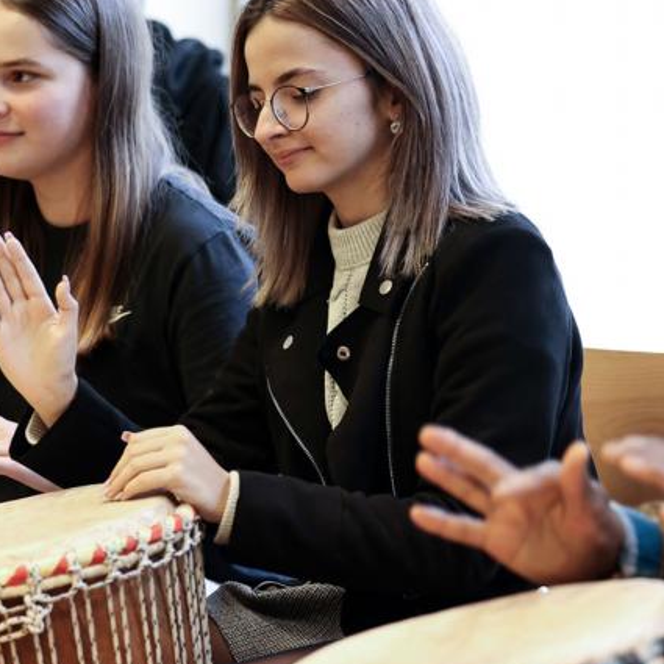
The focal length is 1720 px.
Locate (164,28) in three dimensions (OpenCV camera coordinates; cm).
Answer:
(-38, -69, 393)

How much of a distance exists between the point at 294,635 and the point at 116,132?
0.95 m

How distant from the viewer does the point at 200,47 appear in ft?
13.2

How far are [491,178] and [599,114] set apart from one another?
3.90 feet

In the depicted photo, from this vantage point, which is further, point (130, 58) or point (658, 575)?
point (130, 58)

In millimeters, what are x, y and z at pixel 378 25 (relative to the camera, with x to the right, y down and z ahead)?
(63, -409, 2298)

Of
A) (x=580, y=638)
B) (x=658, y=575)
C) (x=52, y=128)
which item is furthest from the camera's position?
(x=52, y=128)

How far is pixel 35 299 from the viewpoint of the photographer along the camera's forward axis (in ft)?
8.12

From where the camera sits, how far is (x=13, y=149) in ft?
9.11

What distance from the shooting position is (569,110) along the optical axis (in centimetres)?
355

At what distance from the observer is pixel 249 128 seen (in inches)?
96.0

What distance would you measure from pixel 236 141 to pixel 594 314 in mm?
1262

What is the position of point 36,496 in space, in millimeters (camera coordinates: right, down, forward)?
(-407, 226, 2362)

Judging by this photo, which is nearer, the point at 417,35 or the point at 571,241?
the point at 417,35

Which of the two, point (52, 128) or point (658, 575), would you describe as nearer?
point (658, 575)

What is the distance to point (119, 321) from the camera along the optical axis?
2.68 metres

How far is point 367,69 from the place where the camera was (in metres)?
2.30

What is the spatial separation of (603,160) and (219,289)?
3.58 feet

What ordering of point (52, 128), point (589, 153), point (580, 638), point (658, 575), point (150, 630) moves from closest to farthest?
point (580, 638) < point (658, 575) < point (150, 630) < point (52, 128) < point (589, 153)

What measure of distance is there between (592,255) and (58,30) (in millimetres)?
1254

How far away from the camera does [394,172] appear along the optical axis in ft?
7.51

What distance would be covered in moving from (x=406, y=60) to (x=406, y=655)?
103 centimetres

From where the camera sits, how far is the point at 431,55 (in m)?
2.31
